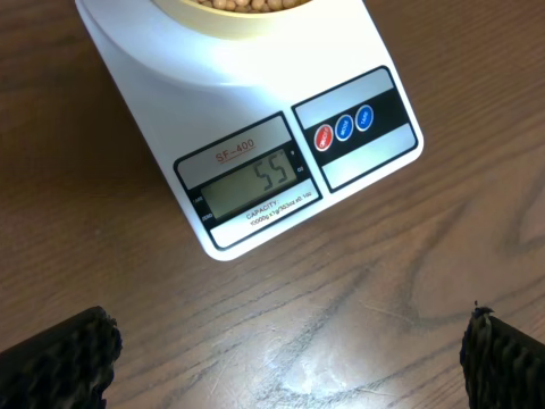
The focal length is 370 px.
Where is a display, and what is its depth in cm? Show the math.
Location: (253, 182)
Edge pixels: (209, 205), (290, 164)
Size in the image = √((290 − 209)² + (205 − 164)²) = 91 px
Physical size ≈ 5.1 cm
Depth = focal length × physical size / size in the image = 370 × 5.1 / 91 = 20.7 cm
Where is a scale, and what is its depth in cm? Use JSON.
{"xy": [274, 114], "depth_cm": 20.8}
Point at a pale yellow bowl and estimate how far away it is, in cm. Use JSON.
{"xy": [226, 24], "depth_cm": 15.4}
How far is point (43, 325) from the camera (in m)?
0.196
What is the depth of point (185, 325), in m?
0.211
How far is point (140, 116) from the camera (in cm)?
19.1
